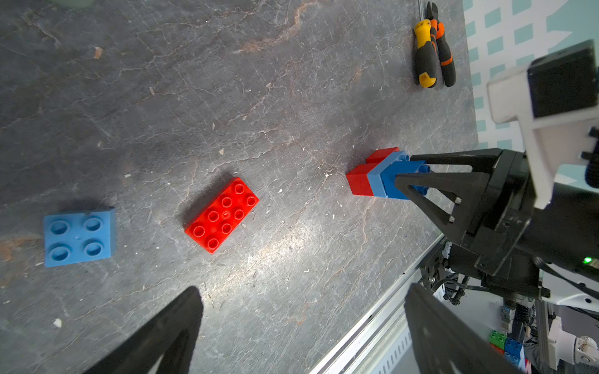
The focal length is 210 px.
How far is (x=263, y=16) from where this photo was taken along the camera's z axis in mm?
234

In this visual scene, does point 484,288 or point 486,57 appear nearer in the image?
point 484,288

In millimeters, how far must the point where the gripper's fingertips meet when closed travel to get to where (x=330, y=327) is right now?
240

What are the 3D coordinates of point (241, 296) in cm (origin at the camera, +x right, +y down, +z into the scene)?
(-6.3, 11.5, 22.3)

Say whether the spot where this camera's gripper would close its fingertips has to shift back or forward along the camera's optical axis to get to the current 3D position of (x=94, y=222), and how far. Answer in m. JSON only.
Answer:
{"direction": "forward", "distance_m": 0.051}

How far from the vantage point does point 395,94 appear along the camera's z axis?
14.41 inches

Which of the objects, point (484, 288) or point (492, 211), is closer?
point (492, 211)

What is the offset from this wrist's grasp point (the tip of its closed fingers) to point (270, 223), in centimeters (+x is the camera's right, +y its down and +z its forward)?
(-3.5, -0.5, 14.5)

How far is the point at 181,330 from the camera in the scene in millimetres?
82

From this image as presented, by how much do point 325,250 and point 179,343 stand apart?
0.217 metres

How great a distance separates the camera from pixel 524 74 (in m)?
0.131

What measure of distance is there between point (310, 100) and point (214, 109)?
0.120 meters

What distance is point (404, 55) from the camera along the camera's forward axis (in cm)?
38.1

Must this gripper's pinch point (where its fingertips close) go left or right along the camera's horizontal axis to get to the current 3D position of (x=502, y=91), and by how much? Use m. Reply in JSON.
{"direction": "right", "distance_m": 0.136}

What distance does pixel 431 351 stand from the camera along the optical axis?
0.079 m

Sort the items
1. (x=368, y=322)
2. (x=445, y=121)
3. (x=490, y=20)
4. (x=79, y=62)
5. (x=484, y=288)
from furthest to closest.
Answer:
(x=490, y=20)
(x=445, y=121)
(x=484, y=288)
(x=368, y=322)
(x=79, y=62)

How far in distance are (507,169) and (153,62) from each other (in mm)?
319

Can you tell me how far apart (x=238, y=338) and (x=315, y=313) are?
0.330 ft

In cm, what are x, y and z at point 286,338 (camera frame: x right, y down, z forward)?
(-1.8, 17.7, 25.1)

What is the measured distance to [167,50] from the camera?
185 millimetres

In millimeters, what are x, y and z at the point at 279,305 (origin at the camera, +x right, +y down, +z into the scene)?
(-25, 137, 247)

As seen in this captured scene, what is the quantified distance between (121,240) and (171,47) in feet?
0.532

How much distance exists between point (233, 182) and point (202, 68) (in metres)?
0.107

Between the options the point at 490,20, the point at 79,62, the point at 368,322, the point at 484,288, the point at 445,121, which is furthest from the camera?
the point at 490,20

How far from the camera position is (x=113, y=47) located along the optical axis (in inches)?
6.53

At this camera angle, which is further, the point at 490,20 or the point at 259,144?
the point at 490,20

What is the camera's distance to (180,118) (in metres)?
0.191
